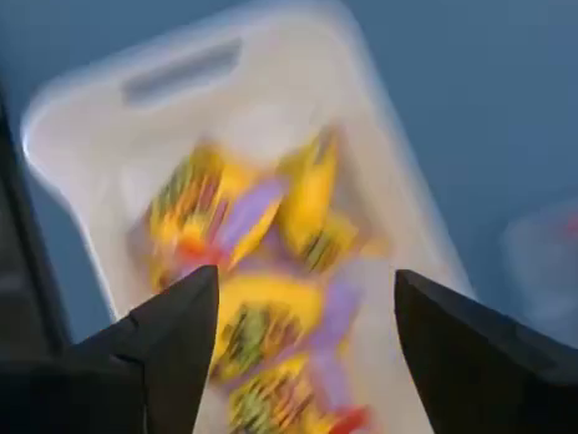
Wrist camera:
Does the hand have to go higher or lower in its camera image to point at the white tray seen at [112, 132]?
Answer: up
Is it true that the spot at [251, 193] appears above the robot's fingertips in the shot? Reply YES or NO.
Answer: YES
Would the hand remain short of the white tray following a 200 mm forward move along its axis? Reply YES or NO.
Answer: NO
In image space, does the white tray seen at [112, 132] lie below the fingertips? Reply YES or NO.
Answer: NO
